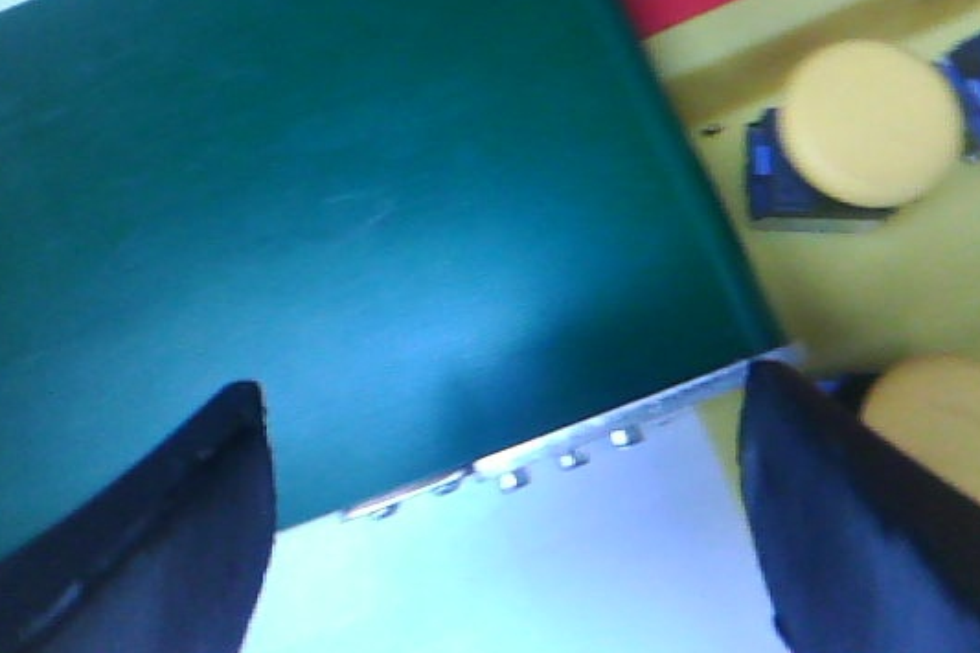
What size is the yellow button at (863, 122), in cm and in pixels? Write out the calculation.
Actual size ≈ 3.9 cm
Opposite edges: (787, 84), (950, 165)
Size in pixels = √((950 − 787)² + (165 − 84)²) = 182 px
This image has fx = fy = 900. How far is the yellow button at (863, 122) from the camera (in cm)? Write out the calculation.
Depth = focal length × actual size / size in pixels = 900 × 3.9 / 182 = 19.3 cm
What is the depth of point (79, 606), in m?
0.068
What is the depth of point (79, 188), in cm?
22.5
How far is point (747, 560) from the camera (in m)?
0.260
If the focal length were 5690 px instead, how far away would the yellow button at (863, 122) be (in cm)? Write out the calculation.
Depth = focal length × actual size / size in pixels = 5690 × 3.9 / 182 = 121.9 cm
